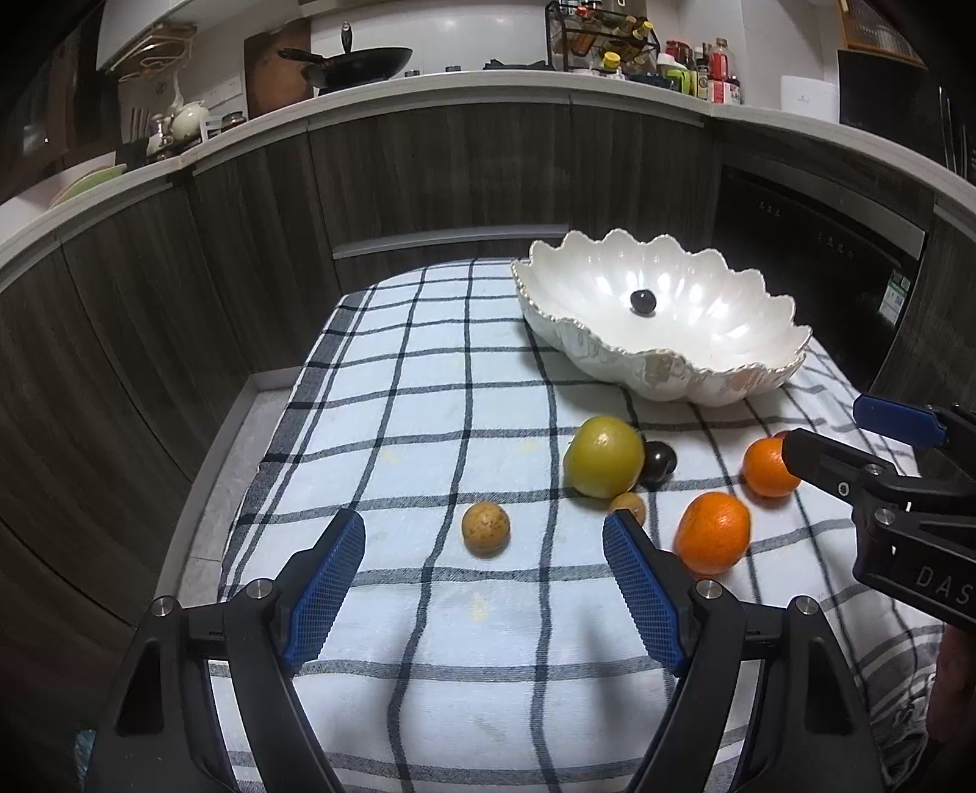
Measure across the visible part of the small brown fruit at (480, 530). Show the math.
Real size ≈ 2.5 cm
Edge pixels: (461, 530), (510, 530)
Size in the image = 510 − 461 = 49 px
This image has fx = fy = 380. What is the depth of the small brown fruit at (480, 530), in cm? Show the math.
Depth = focal length × real size ÷ size in the image = 380 × 2.5 ÷ 49 = 19.4 cm
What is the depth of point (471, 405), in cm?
27.7
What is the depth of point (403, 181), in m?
0.707
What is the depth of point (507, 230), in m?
0.808
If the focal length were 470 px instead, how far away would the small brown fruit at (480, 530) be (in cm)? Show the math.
Depth = focal length × real size ÷ size in the image = 470 × 2.5 ÷ 49 = 24.0 cm
